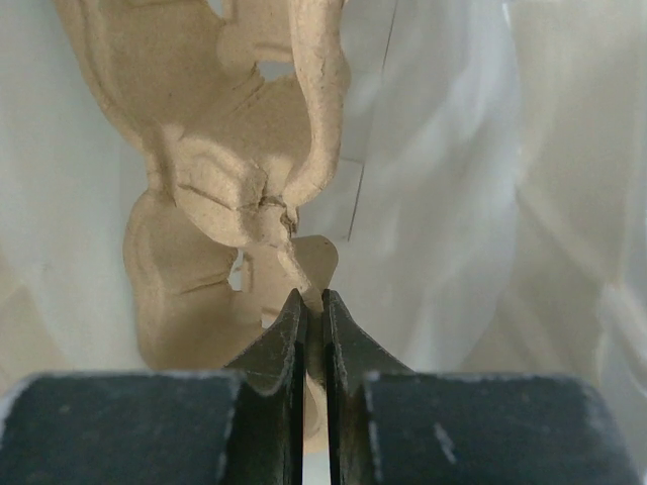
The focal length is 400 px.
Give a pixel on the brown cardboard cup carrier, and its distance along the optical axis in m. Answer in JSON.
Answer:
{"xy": [211, 172], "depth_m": 0.125}

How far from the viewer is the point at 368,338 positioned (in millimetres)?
96

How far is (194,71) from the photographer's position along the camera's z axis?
14.6cm

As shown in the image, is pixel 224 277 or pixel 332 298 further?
pixel 224 277

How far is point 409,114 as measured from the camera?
0.294 m

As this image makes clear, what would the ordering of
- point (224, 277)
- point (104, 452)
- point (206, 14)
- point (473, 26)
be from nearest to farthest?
point (104, 452) < point (206, 14) < point (224, 277) < point (473, 26)

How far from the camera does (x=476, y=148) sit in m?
0.306

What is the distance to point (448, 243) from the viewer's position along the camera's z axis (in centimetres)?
33.6

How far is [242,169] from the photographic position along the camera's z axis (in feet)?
0.389

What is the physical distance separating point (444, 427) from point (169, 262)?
0.490 feet

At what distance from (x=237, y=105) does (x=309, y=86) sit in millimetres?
46

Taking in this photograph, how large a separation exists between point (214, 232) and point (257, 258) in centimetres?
2.9

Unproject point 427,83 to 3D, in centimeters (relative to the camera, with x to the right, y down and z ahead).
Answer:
(7.6, -11.5, 28.4)

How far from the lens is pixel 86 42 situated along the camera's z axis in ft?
0.409

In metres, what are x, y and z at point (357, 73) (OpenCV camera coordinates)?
(0.026, -0.123, 0.284)

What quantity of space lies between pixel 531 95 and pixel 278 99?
0.236m

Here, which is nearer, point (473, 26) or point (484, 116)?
point (473, 26)

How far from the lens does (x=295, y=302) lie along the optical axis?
0.126 metres
